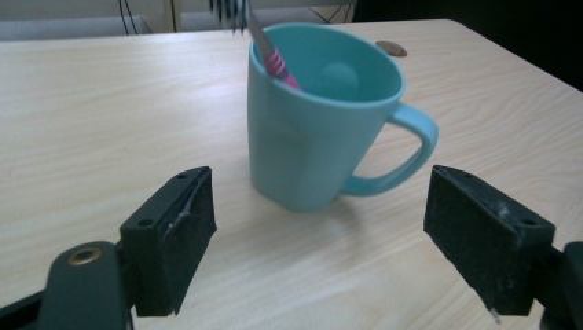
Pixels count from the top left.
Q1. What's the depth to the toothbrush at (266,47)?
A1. 13.0 centimetres

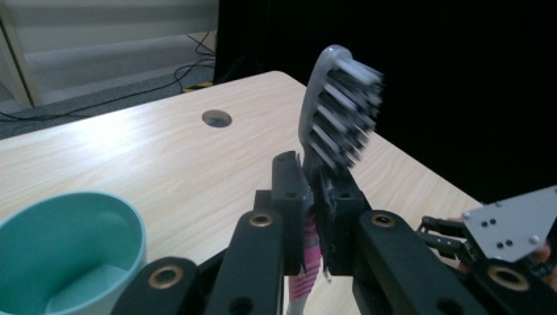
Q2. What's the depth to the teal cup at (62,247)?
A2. 21.9 centimetres

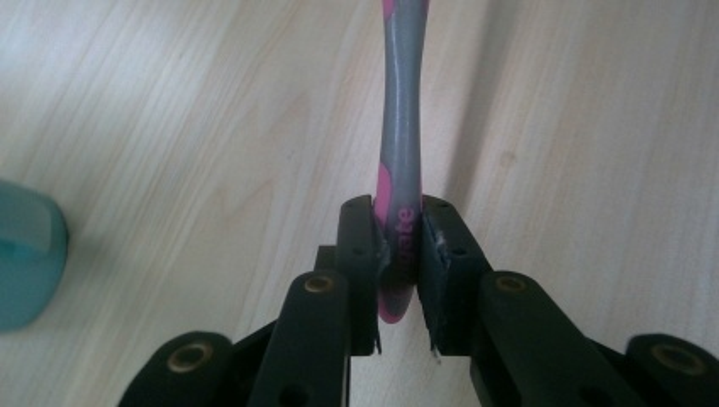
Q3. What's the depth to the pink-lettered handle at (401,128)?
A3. 8.2 centimetres

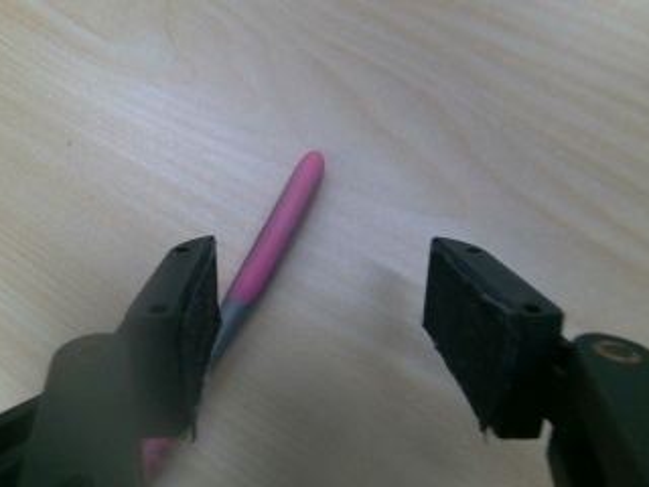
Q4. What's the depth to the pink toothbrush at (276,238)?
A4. 12.5 centimetres

